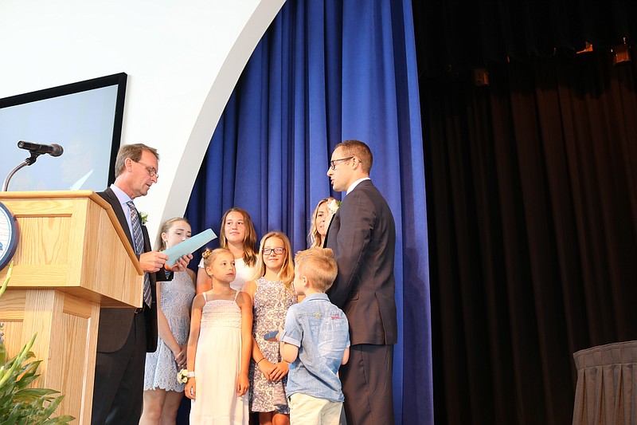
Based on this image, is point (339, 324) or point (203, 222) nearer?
point (339, 324)

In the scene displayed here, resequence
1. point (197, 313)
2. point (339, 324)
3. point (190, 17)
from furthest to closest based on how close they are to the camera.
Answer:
1. point (190, 17)
2. point (197, 313)
3. point (339, 324)

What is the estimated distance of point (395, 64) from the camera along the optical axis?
13.8 ft

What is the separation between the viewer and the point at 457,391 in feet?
13.0

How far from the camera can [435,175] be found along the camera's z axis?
14.3 feet

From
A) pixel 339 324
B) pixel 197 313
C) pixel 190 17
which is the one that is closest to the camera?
pixel 339 324

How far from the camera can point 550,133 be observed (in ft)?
13.7

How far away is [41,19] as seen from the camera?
189 inches

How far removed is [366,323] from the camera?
280 centimetres

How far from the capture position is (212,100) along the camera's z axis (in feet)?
13.3

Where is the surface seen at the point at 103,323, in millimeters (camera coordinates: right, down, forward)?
(-850, 438, 2416)

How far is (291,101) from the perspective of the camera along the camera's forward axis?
4480 mm

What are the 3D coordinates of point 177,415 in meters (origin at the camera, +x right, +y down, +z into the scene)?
(-0.94, 1.34, 4.05)

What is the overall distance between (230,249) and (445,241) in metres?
1.47

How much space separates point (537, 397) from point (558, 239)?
1.01 m

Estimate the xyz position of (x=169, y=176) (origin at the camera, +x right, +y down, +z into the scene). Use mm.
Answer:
(-966, -232, 3945)

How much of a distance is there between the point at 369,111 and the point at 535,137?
1.20 meters

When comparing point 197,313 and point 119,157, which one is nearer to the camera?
point 119,157

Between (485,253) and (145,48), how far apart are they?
109 inches

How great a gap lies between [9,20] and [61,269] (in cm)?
423

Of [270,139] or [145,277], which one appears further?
[270,139]

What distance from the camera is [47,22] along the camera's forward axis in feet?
15.6

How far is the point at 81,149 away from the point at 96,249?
2.92 meters
